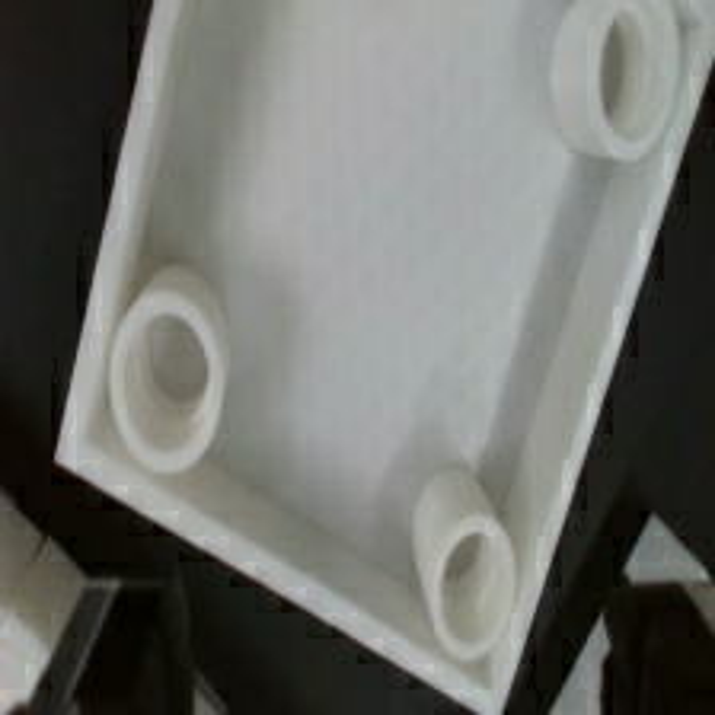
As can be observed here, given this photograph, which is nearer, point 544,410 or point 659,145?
point 659,145

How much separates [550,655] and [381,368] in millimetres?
112

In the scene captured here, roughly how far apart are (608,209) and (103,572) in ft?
0.672

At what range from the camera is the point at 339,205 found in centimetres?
18.2

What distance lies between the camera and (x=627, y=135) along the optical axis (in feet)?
0.568

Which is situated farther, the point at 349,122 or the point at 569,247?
the point at 569,247

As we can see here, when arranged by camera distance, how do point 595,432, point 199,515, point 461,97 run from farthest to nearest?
point 595,432 → point 461,97 → point 199,515

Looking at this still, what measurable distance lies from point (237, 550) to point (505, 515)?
0.366 feet

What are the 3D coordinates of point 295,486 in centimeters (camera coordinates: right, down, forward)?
(-2.6, 2.9, 19.5)

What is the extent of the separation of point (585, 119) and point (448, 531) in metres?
0.093

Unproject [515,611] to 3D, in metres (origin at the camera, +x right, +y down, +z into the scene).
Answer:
(0.060, 0.057, 0.197)

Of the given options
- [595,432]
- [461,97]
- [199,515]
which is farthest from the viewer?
[595,432]

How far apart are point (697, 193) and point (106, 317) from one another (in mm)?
224

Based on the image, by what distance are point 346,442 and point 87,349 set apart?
0.090 meters

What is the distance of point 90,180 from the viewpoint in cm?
16.7

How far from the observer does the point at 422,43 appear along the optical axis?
7.04 inches

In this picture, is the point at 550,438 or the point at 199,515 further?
the point at 550,438

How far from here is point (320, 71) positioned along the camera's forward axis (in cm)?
17.4

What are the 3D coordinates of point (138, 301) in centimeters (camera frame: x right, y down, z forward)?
(-6.7, -0.8, 15.1)

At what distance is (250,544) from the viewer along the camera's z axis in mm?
166

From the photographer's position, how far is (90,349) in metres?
0.148

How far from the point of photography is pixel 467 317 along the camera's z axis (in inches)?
7.76

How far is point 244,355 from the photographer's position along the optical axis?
184mm
